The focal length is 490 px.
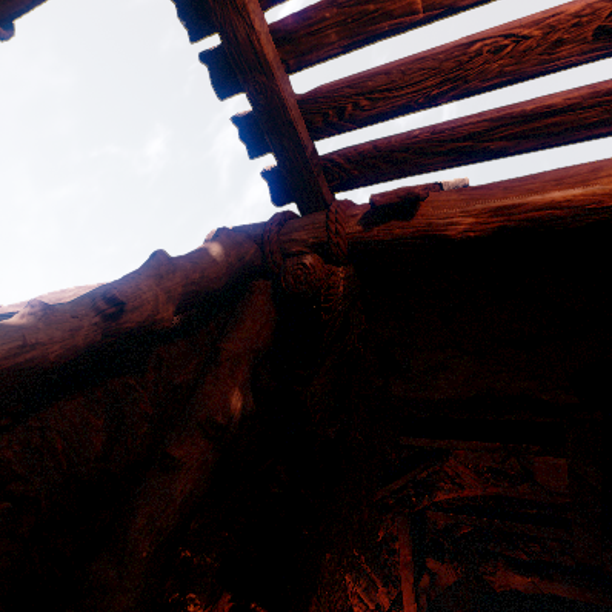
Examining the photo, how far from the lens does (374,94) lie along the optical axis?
3.36 meters

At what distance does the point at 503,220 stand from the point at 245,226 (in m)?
1.99

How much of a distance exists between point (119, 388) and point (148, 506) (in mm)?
742

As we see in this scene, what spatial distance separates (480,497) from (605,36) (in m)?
5.28

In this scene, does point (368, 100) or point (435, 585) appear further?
point (435, 585)

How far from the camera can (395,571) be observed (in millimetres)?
6105

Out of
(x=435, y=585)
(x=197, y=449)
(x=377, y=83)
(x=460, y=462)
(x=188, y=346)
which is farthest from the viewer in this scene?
(x=435, y=585)

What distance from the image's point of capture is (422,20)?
3.01 m

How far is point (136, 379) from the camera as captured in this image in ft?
10.2

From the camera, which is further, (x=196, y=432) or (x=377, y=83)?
(x=377, y=83)

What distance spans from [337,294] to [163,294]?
1.17 meters

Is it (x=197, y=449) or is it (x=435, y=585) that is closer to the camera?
(x=197, y=449)

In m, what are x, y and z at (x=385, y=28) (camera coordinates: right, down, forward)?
(0.46, -1.64, 3.09)

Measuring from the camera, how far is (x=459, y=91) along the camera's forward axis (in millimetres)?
3196

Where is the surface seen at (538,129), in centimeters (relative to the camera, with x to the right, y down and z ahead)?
(143, -107, 319)

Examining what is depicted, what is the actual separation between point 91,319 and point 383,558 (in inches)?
207

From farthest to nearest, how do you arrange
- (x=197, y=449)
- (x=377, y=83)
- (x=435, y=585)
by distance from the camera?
1. (x=435, y=585)
2. (x=377, y=83)
3. (x=197, y=449)

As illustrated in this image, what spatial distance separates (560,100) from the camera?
120 inches

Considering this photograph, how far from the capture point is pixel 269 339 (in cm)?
376

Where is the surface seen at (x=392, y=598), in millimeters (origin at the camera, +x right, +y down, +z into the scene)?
(1098, 3733, 6015)

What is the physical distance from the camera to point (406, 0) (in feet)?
9.71

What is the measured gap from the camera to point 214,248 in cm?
362

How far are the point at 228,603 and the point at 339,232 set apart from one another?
10.3 ft
